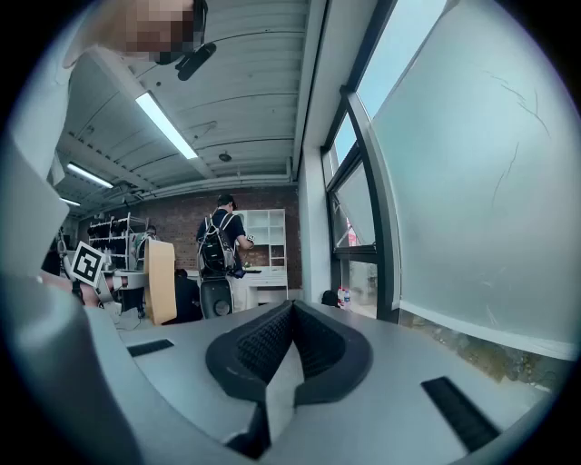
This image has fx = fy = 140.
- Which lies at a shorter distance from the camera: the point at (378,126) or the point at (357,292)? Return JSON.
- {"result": "point at (378,126)"}
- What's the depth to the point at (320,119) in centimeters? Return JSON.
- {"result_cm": 134}
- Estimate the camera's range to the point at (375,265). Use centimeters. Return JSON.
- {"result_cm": 100}
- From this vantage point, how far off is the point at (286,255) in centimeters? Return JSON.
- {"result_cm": 246}
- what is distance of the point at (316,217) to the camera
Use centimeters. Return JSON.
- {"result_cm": 168}
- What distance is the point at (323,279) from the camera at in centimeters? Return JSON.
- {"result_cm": 158}
